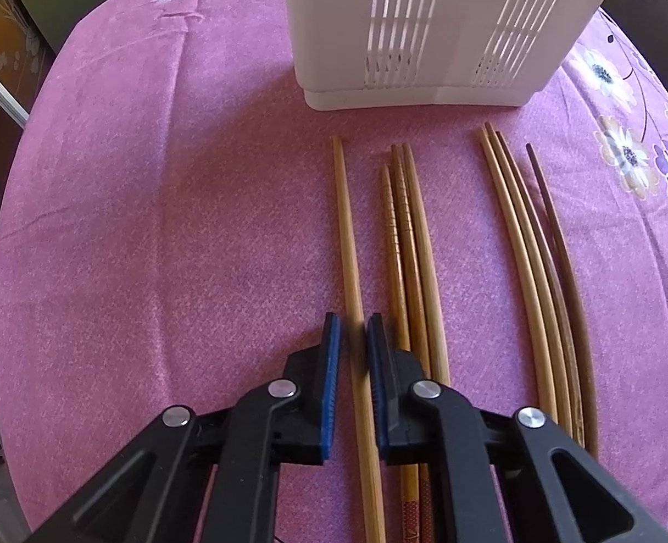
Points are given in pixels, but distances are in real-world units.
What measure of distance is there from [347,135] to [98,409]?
7.17 inches

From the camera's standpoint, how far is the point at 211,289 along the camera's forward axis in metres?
0.137

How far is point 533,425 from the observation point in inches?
2.41

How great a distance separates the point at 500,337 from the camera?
0.426 ft

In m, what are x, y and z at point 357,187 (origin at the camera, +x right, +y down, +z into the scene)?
(0.011, -0.038, 0.147)

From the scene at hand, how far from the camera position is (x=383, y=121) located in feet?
0.512

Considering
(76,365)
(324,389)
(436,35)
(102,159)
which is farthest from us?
(102,159)

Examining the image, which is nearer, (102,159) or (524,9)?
(524,9)

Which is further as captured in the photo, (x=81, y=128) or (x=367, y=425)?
(x=81, y=128)

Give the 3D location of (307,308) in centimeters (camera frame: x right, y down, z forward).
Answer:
(-1.1, 1.5, 13.5)

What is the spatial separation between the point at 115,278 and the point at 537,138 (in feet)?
0.767

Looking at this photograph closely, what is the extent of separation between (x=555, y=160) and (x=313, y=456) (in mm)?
183

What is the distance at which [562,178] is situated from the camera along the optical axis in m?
0.148

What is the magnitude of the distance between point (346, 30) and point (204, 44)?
0.130 metres

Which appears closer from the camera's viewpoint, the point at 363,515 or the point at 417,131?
the point at 363,515

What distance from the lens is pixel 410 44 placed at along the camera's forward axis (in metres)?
0.114

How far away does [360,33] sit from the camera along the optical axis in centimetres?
10.7

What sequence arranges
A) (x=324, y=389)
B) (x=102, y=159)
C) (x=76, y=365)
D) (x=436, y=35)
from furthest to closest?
(x=102, y=159) → (x=76, y=365) → (x=436, y=35) → (x=324, y=389)

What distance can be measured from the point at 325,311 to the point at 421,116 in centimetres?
10.9

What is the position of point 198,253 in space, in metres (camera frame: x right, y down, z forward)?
(-0.060, -0.007, 0.141)

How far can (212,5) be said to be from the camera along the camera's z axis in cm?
19.0

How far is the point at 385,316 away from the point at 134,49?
10.02 inches

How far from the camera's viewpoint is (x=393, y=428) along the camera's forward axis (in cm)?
7.3
